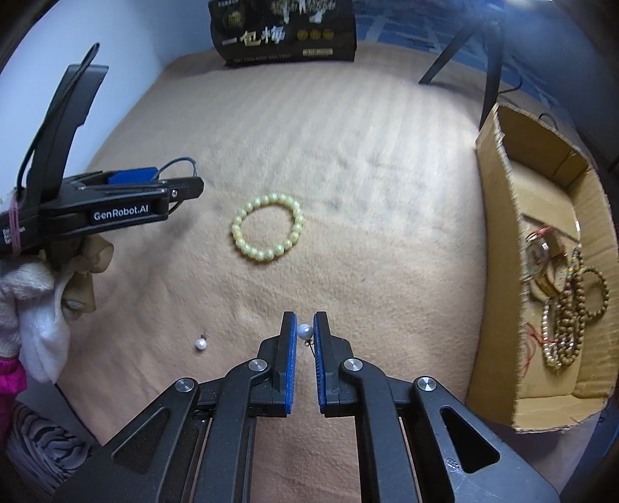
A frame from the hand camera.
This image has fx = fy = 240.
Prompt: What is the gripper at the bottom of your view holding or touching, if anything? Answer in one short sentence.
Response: It has a small white pearl-like piece of jewellery between its blue-lined jaws.

Prompt: Depth to the pearl earring located at (x=305, y=331), please. (in cm) Round it.
Response: Around 12 centimetres

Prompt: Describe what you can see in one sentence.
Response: A table covered in brown material holds some jewellery and an open cardboard box with more jewellery in it, with one gripper reaching in from the bottom and another on the left.

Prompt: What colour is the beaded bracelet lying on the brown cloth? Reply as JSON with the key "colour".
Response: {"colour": "pale green"}

